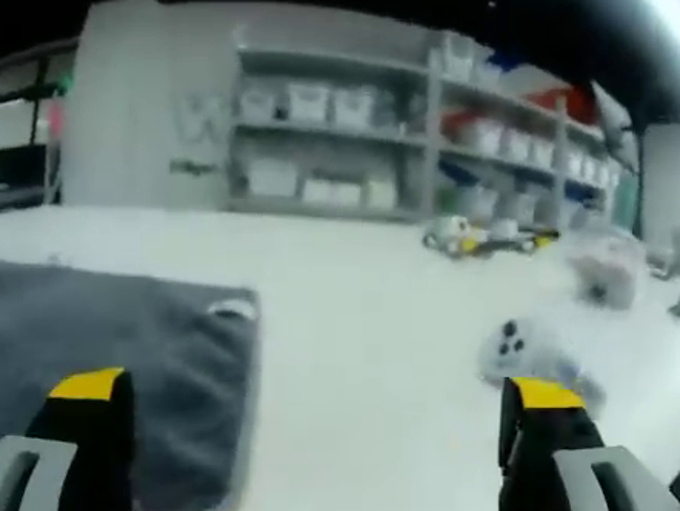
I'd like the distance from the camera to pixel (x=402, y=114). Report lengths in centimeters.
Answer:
280 centimeters.
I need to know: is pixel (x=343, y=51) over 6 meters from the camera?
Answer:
Nope.
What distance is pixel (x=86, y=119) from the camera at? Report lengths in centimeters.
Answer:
215 centimeters.
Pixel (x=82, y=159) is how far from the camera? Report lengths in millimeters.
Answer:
2235 millimeters.
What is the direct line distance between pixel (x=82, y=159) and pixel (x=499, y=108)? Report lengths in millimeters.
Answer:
4021 millimeters.
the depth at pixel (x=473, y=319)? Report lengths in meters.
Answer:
0.40 meters.
